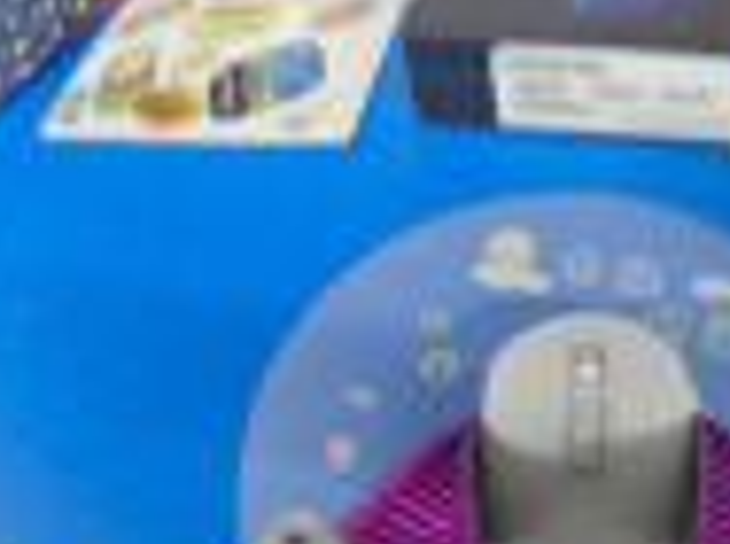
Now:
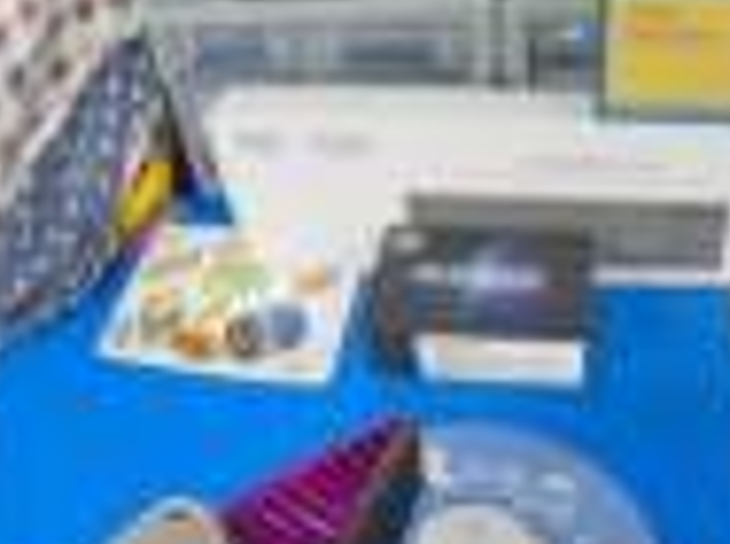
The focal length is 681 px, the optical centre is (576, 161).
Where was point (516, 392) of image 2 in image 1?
[641, 150]
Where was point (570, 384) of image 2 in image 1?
[725, 137]
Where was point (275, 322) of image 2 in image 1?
[279, 66]
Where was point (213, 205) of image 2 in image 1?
out of view
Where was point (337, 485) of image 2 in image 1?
on the gripper
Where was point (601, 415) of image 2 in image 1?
out of view
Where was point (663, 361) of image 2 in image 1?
out of view
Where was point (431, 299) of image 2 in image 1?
out of view
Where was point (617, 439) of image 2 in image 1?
out of view
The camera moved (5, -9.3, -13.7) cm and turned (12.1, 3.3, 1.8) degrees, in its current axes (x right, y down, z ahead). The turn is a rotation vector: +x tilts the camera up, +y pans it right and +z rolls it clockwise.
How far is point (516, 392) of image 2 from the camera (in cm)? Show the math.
In image 1: (641, 150)
Lens distortion: too large to triangulate
Estimated depth ≈ 41.9 cm
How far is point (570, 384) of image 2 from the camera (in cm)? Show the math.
In image 1: (725, 137)
Lens distortion: too large to triangulate
Estimated depth ≈ 42.1 cm
